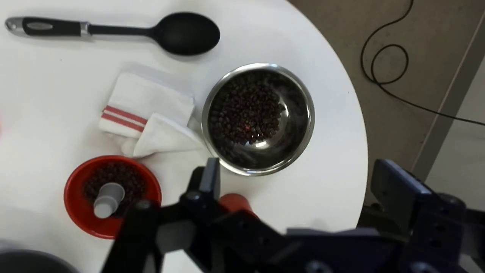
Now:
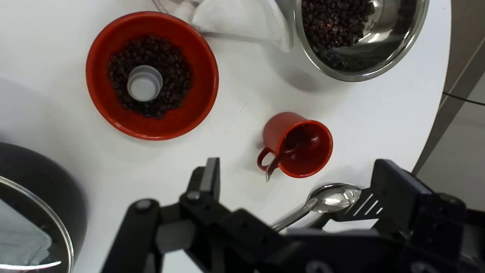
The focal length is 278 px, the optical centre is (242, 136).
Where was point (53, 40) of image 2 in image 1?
[44, 176]
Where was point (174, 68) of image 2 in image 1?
[131, 181]
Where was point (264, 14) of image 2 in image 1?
[186, 140]
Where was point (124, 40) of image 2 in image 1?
[91, 170]
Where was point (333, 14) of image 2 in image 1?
[247, 123]
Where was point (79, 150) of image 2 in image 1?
[72, 246]
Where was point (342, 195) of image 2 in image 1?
hidden
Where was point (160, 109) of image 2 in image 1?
[125, 210]
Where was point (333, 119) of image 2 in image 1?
[270, 194]
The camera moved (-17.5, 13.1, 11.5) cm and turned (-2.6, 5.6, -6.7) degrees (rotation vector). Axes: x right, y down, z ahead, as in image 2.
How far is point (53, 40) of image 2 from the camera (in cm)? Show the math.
Same point in image 1: (44, 176)
Lens distortion: small
Without the rotation = (44, 176) rotated by (2.6, -5.6, 6.7) degrees = (-2, 139)
Parallax in y = 139 - 40 = 99 px
Pixels from centre = 139 - 136 = 3 px
Depth = (focal length × move down - pixels from centre × move ahead) / parallax = (278 × 13.1 - 3 × 11.5) / 99 = (3641.8 - 34.5) / 99 = 3607.3 / 99 = 36.4 cm
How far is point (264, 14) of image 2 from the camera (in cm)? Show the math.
Same point in image 1: (186, 140)
Lens distortion: small
Without the rotation = (186, 140) rotated by (2.6, -5.6, 6.7) degrees = (158, 119)
Parallax in x = 158 - 264 = -106 px
Pixels from centre = 158 - 242 = -84 px
Depth = (focal length × move right - pixels from centre × move ahead) / parallax = (278 × (-17.5) - (-84) × 11.5) / (-106) = (-4865 - (-966)) / (-106) = -3899 / (-106) = 36.8 cm
